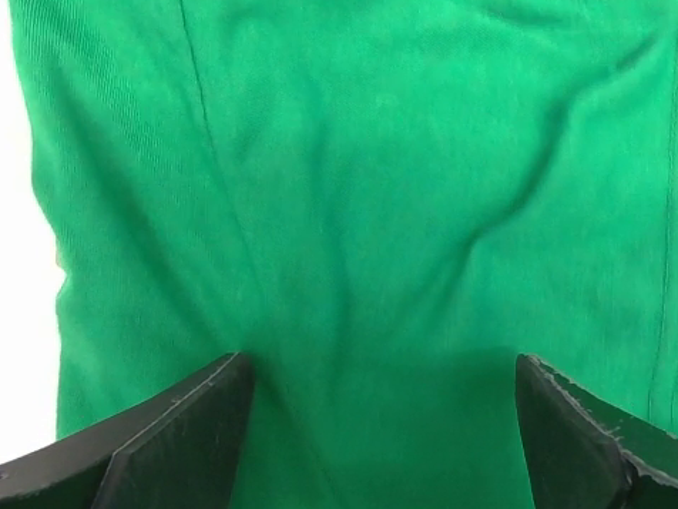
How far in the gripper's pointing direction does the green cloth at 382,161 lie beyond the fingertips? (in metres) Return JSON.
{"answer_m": 0.042}
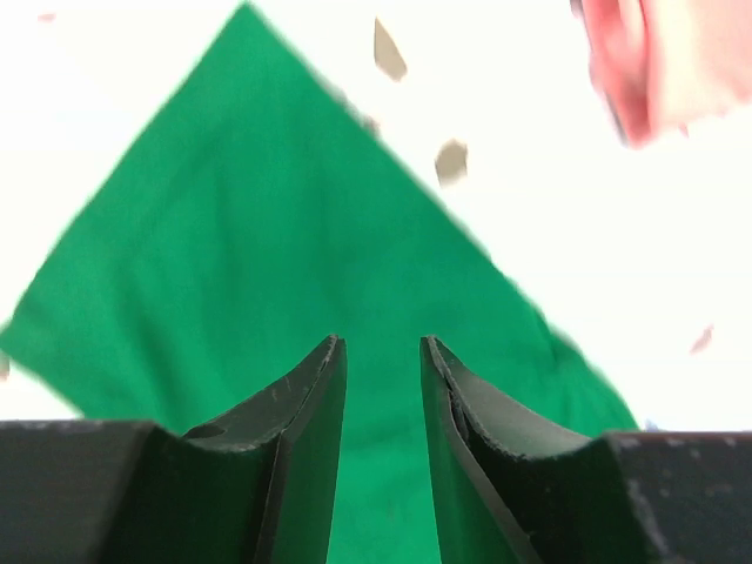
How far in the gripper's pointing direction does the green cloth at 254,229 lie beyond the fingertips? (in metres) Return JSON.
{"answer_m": 0.051}
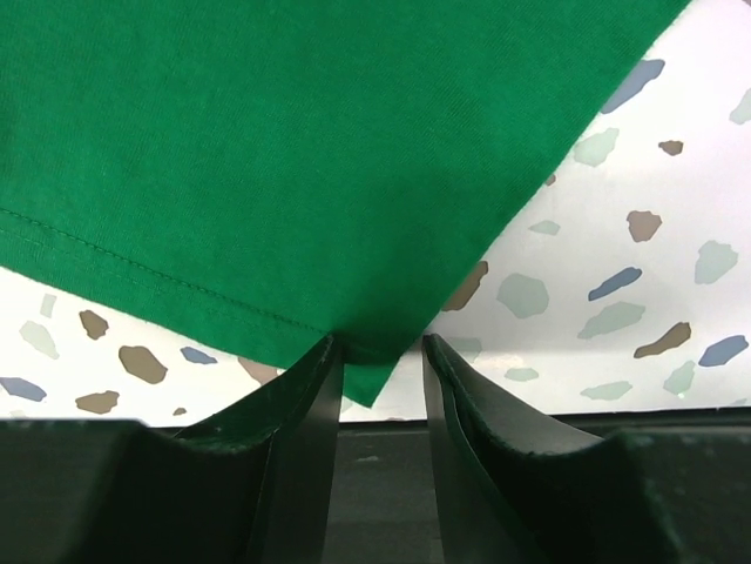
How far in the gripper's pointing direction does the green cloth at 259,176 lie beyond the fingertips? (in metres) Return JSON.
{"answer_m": 0.014}
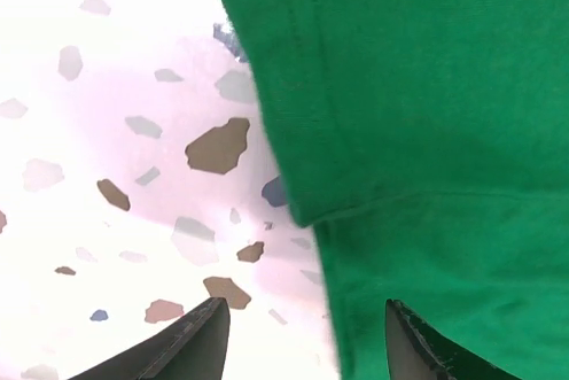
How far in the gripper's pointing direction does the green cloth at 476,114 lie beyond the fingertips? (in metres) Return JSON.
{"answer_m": 0.028}
